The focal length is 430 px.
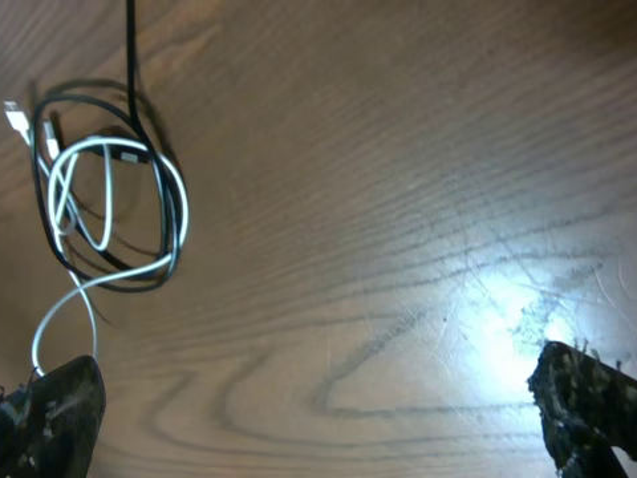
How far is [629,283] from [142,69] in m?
0.273

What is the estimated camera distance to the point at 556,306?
0.656ft

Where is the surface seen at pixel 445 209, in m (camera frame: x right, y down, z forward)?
(0.060, -0.014, 0.206)

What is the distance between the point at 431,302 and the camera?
0.226 metres

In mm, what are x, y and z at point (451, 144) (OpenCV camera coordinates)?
(60, -43, 195)

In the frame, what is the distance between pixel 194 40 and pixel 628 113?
206mm

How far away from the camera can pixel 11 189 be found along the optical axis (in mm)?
351

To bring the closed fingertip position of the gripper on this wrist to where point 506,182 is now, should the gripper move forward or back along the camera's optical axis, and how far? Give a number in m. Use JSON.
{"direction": "forward", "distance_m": 0.096}

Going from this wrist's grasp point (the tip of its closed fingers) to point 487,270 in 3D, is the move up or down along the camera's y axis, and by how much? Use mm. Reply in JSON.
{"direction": "up", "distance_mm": 19}

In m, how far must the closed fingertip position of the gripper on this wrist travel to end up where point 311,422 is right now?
0.219

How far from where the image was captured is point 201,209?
10.63 inches

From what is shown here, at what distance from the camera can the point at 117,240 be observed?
31.5cm

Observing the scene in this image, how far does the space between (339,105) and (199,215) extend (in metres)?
0.117

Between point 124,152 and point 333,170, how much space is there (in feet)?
0.480

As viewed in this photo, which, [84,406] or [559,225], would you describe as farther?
[559,225]

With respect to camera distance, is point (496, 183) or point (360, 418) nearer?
point (496, 183)

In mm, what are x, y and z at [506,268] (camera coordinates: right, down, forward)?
(88, 14, 204)

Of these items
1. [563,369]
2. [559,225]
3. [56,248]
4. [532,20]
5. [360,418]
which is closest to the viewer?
[563,369]

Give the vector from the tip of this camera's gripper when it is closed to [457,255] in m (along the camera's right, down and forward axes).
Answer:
(0.070, -0.026, 0.117)

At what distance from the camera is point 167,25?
0.235 metres

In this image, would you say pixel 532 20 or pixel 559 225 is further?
pixel 559 225

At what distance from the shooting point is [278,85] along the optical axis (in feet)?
0.722

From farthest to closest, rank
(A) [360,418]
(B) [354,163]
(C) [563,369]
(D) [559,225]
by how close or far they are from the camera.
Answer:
(A) [360,418] > (B) [354,163] > (D) [559,225] > (C) [563,369]

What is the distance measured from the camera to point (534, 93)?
0.575 feet

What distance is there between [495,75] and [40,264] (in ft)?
1.255

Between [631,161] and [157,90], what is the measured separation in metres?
0.241

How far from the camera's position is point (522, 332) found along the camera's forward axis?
21.1 centimetres
